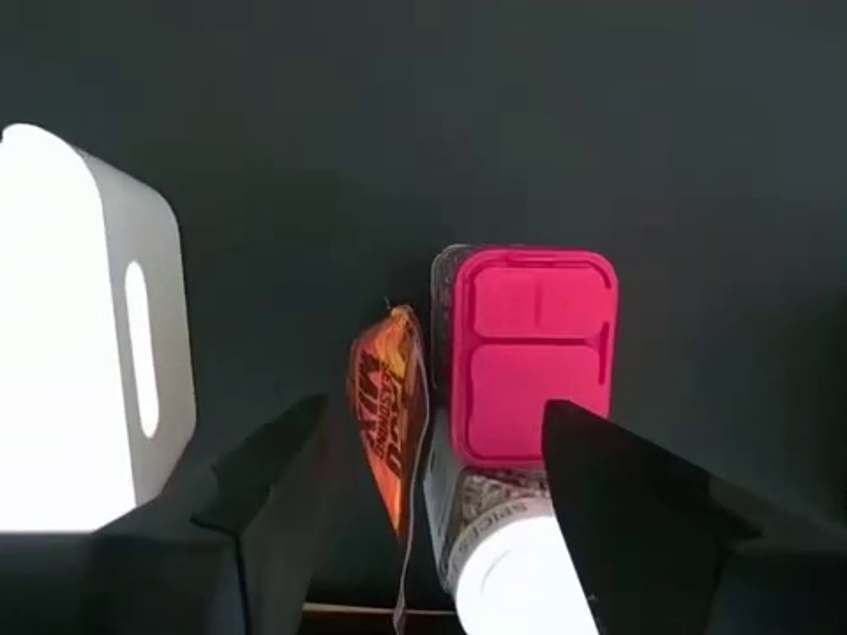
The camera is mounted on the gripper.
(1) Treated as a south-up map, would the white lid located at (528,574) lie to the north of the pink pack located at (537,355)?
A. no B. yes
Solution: B
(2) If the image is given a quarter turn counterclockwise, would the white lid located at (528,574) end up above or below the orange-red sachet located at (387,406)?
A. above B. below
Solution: A
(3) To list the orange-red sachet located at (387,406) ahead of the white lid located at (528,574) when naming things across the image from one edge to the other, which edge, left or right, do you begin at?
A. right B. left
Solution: B
